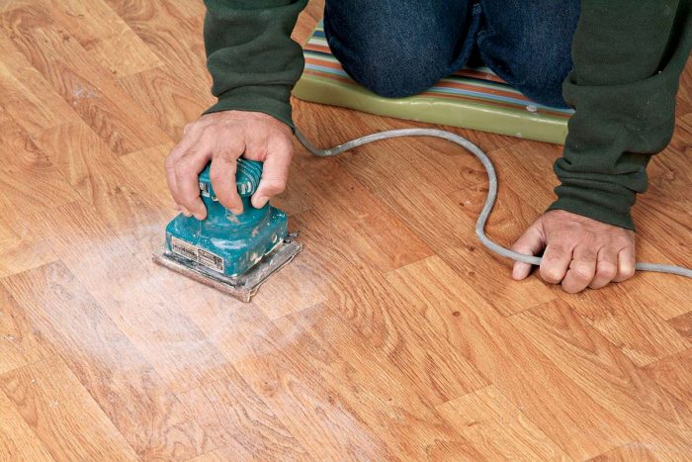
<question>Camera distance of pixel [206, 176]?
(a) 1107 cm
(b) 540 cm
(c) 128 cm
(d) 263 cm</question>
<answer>(c) 128 cm</answer>
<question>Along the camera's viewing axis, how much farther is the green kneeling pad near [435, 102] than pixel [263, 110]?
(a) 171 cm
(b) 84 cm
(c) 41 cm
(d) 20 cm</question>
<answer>(d) 20 cm</answer>
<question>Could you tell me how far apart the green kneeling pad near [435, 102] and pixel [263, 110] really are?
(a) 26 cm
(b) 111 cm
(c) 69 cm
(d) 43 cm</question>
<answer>(a) 26 cm</answer>
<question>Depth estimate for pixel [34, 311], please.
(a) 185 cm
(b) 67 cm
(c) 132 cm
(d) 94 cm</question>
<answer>(c) 132 cm</answer>
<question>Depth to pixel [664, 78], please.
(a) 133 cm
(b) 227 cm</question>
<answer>(a) 133 cm</answer>
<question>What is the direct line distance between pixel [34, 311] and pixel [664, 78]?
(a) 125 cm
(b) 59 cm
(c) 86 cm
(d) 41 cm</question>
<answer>(b) 59 cm</answer>
